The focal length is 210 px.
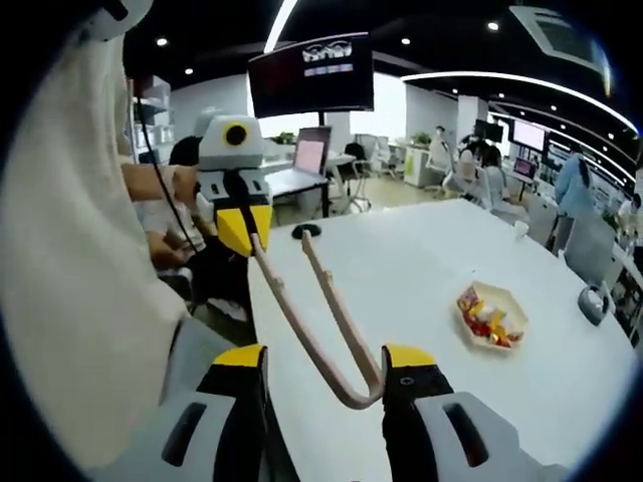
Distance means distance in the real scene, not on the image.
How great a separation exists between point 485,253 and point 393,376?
74.4cm

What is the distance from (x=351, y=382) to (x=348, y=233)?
0.501 metres

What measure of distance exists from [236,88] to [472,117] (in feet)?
19.534

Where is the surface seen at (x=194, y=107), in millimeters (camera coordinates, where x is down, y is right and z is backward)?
(-2679, -2498, -2813)

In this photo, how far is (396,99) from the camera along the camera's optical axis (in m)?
4.267

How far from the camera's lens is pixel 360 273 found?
54.0 cm

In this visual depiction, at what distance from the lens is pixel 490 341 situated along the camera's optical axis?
0.310 metres

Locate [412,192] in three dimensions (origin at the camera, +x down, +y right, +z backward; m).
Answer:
(-0.990, 1.533, -3.448)

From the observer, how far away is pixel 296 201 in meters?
2.941

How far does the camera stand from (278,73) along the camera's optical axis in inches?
27.40

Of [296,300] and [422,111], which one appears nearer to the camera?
[296,300]

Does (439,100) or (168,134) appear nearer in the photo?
(168,134)

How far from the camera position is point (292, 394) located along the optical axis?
284mm

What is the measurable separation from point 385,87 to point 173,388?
593.5 cm

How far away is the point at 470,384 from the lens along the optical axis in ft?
0.842

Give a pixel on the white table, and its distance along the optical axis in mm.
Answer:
(422,261), 573 mm

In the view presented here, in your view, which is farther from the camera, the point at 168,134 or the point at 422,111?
the point at 422,111

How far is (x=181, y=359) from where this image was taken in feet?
0.645

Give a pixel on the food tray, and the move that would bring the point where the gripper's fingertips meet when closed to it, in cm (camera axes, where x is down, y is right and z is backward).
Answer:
(489, 314), offset (8.4, 33.2, -20.4)
